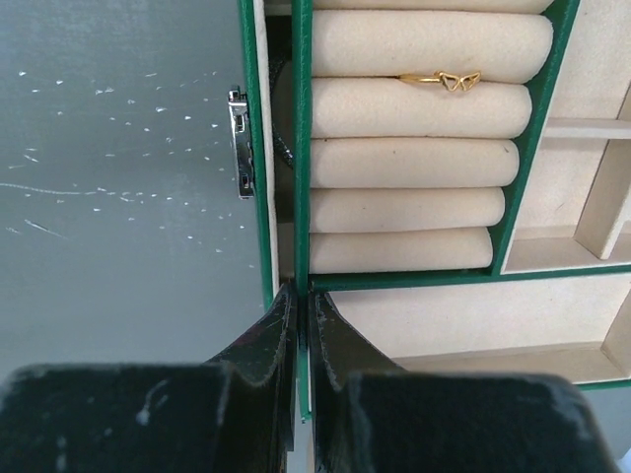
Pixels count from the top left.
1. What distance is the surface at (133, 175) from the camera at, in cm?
~18.0cm.
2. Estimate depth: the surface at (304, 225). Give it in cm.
~11.9cm.
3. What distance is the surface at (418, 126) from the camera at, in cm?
~11.1cm.
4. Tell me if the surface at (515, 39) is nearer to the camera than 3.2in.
Nope.
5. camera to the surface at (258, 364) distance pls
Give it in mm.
~75mm.
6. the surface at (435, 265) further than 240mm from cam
Nope.
